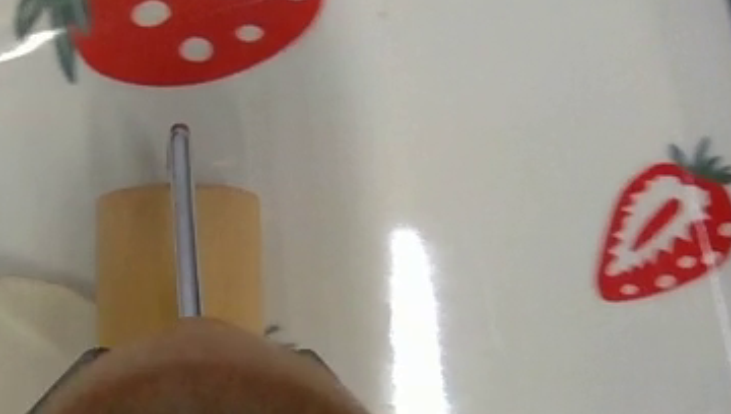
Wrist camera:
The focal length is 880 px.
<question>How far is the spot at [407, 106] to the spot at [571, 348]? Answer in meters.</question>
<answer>0.076</answer>
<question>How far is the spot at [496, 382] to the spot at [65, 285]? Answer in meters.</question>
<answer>0.118</answer>
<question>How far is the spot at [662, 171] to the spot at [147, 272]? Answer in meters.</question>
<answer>0.133</answer>
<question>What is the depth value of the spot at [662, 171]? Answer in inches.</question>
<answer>9.4</answer>
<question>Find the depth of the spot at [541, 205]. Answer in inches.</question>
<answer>9.4</answer>
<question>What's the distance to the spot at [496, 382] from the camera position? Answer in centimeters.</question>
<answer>23.7</answer>
